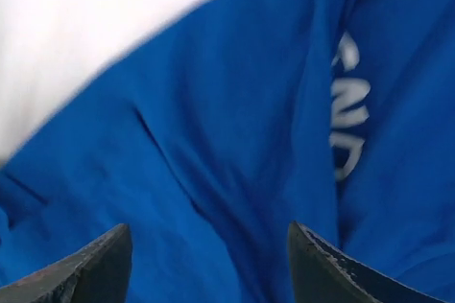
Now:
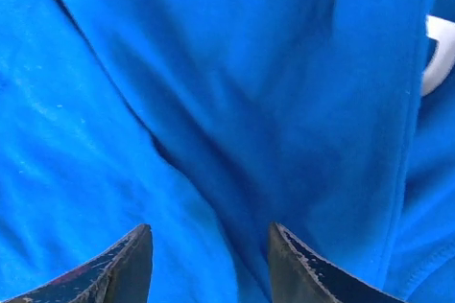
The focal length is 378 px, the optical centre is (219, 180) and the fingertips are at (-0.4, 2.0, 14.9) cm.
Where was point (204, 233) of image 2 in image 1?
[221, 268]
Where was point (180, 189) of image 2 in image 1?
[209, 239]
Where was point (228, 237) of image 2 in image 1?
[237, 269]
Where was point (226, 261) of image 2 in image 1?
[235, 288]
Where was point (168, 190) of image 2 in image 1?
[201, 240]
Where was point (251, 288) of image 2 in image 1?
out of view
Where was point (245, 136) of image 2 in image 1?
[248, 206]
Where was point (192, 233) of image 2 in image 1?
[212, 269]
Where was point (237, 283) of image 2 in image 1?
out of view
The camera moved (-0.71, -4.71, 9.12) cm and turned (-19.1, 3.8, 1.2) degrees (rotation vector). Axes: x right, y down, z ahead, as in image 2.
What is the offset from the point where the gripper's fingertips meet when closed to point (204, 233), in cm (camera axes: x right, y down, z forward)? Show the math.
In image 1: (221, 268)
Lens distortion: small
With the camera's turn undone = (221, 268) rotated by (19.1, -3.8, -1.2) degrees = (196, 141)
Parallax in y = 141 - 233 = -92 px
Pixels from centre = 141 - 180 = -39 px
Depth = (focal length * move down - pixels from centre * move ahead) / parallax = (378 * (-4.71) - (-39) * 9.12) / (-92) = (-1780.38 - (-355.68)) / (-92) = -1424.7 / (-92) = 15.5 cm
Right of the camera = (x - centre x) * depth / focal length = (204 - 219) * 15.5 / 378 = -0.6 cm
Down from the camera = (y - centre y) * depth / focal length = (233 - 180) * 15.5 / 378 = 2.2 cm
Offset = (right, down, depth) - fingertips = (-0.6, 2.2, 15.5) - (-0.4, 2.0, 14.9) = (-0.2, 0.2, 0.6) cm
Is that point where the fingertips would close? yes
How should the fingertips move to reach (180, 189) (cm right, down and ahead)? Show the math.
In image 1: (209, 239)
Lens distortion: small
With the camera's turn undone = (209, 239) rotated by (19.1, -3.8, -1.2) degrees = (183, 112)
Parallax in y = 112 - 189 = -77 px
Pixels from centre = 112 - 180 = -68 px
Depth = (focal length * move down - pixels from centre * move ahead) / parallax = (378 * (-4.71) - (-68) * 9.12) / (-77) = (-1780.38 - (-620.16)) / (-77) = -1160.22 / (-77) = 15.1 cm
Right of the camera = (x - centre x) * depth / focal length = (180 - 219) * 15.1 / 378 = -1.6 cm
Down from the camera = (y - centre y) * depth / focal length = (189 - 180) * 15.1 / 378 = 0.4 cm
Offset = (right, down, depth) - fingertips = (-1.6, 0.4, 15.1) - (-0.4, 2.0, 14.9) = (-1.2, -1.6, 0.2) cm
Is that point where the fingertips would close? maybe
